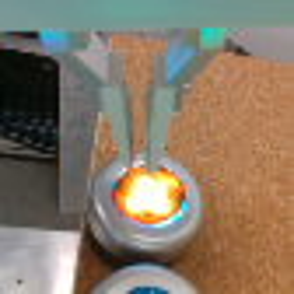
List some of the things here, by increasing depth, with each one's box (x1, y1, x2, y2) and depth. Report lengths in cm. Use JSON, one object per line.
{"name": "silver round tin", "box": [88, 158, 203, 262], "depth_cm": 19.4}
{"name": "black keyboard", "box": [0, 49, 60, 154], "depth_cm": 160.1}

